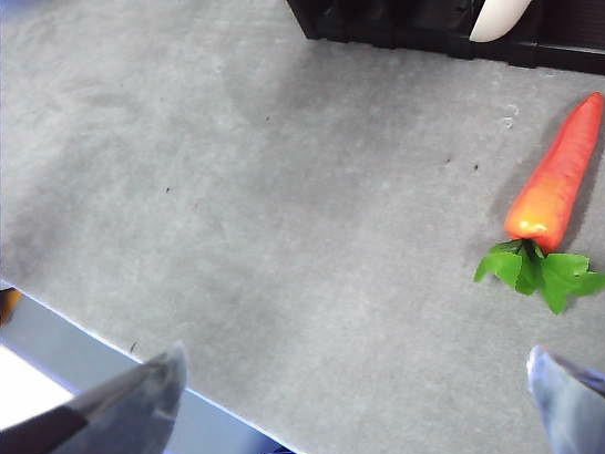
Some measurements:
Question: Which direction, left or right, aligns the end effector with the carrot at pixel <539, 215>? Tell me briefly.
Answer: The lateral correction needed for the carrot at pixel <539, 215> is to the right.

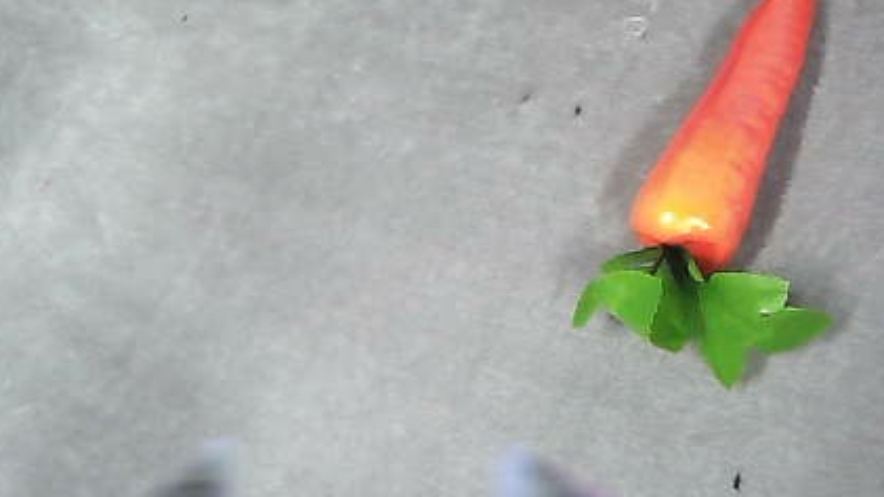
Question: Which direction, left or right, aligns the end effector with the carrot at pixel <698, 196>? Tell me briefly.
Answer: The lateral correction needed for the carrot at pixel <698, 196> is to the right.

